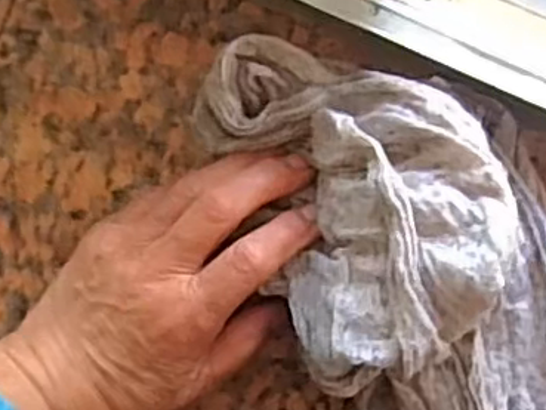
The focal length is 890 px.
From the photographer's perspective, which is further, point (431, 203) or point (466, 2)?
point (466, 2)

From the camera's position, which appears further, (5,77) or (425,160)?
(5,77)

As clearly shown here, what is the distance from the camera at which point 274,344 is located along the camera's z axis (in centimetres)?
43.2

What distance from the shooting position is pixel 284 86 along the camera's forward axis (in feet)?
1.298

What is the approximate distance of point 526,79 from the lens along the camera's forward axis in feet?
1.275

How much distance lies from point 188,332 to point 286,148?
3.63 inches

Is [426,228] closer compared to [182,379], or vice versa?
[426,228]

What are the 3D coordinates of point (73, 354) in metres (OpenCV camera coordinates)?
(-0.086, 0.065, 0.398)

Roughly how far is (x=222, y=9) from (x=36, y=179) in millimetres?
121

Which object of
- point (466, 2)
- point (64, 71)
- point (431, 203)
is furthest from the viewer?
point (64, 71)

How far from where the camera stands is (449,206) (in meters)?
0.356

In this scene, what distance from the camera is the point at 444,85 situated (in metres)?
0.399

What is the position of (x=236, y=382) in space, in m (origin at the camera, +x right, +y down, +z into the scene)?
(-0.017, 0.085, 0.434)

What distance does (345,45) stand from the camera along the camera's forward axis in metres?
0.417

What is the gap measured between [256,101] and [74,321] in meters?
0.126

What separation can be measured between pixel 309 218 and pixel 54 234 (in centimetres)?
13.0

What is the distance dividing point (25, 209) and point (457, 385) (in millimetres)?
218

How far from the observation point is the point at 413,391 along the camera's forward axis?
0.385 meters

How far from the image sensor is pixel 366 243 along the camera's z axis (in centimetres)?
36.4

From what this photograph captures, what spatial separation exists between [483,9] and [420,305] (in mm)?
138

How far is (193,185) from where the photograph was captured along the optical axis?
1.293ft

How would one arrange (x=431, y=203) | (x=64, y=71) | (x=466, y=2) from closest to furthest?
(x=431, y=203) → (x=466, y=2) → (x=64, y=71)

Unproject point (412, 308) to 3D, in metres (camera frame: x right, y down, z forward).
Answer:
(0.055, 0.041, 0.352)
